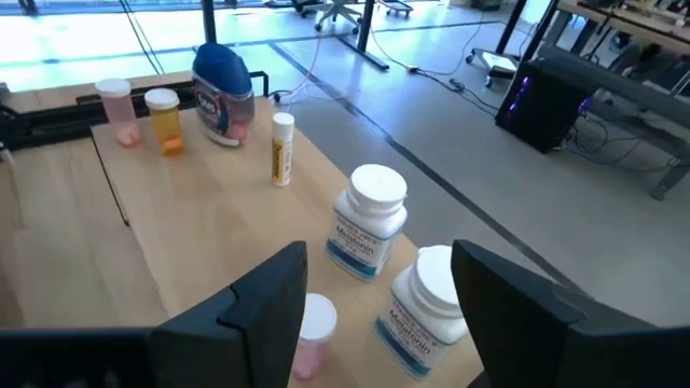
Q: distance from fingertips to the white cap @ [319, 319], in cm? Tell me briefly.
A: Close to 9 cm.
Q: 10 cm forward along the gripper axis — would that still leave it short of the blue-lidded jar? Write 1 for yes and 0 for no.
A: 1
Q: Estimate the sideways and vertical offset of the blue-lidded jar from the gripper's line of sight. Use cm. Answer in a sentence.
A: Slide 13 cm to the left and 3 cm up.
Q: Give the straight-line distance between the pink vial @ [113, 87] and the tool tip. Use cm. Tell me briefly.
A: 32 cm.
